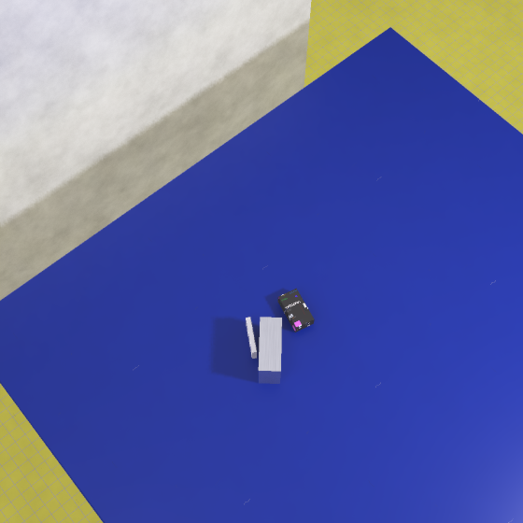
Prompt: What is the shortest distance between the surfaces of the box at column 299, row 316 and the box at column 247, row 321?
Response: 49 millimetres

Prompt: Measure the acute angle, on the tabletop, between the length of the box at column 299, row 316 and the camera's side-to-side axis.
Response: 63°

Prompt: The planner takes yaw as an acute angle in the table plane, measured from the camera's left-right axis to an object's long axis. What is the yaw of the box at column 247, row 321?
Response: 80°

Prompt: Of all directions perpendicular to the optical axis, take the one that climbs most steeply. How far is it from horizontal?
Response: 26°

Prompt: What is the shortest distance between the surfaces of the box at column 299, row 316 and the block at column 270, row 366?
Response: 17 millimetres

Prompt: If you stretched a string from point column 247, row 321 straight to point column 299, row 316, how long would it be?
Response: 71 millimetres

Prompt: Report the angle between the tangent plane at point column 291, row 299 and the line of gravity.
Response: 90°

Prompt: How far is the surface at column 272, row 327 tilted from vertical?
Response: 90°

